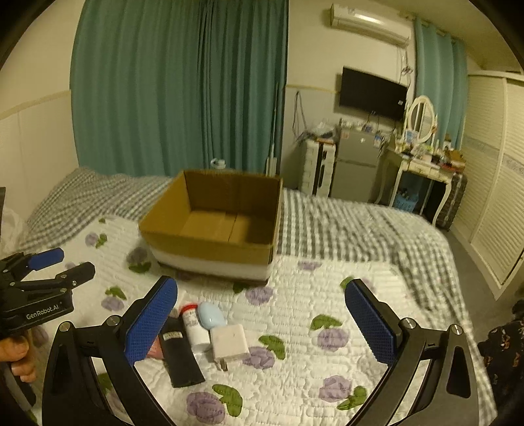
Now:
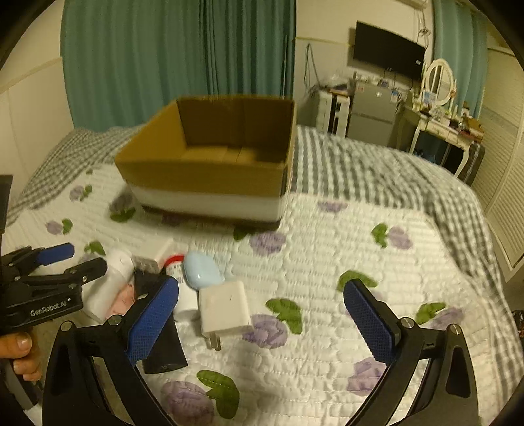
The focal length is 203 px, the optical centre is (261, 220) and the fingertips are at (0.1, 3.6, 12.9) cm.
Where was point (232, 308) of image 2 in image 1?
[235, 342]
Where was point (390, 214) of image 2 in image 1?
[358, 267]
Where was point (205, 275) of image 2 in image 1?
[214, 319]
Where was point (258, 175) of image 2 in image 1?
[251, 251]
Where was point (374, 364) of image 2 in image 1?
[338, 379]
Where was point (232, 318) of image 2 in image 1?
[235, 348]
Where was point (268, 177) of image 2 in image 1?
[259, 253]
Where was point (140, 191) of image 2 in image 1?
[157, 252]
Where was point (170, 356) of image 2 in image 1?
[192, 374]
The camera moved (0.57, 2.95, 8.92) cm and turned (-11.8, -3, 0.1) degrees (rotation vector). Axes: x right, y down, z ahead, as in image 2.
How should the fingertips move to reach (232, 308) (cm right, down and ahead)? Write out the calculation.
In image 1: (235, 342)
Lens distortion: too large to triangulate
Depth ≈ 17.8 cm
Right of the camera ≈ -2.7 cm
Down from the camera ≈ 8.4 cm
Offset = (right, down, depth) - fingertips = (-2.7, 8.4, 17.8) - (0.1, 3.6, 12.9) = (-2.8, 4.8, 4.9) cm
Is that point where the fingertips would close? no
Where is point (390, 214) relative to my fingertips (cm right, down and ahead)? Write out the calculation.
In image 1: (358, 267)
Lens distortion: too large to triangulate
Depth ≈ 27.6 cm
Right of the camera ≈ 20.7 cm
Down from the camera ≈ -1.0 cm
Offset = (right, down, depth) - fingertips = (20.7, -1.0, 27.6) - (0.1, 3.6, 12.9) = (20.6, -4.6, 14.7) cm
Is that point where the fingertips would close? no
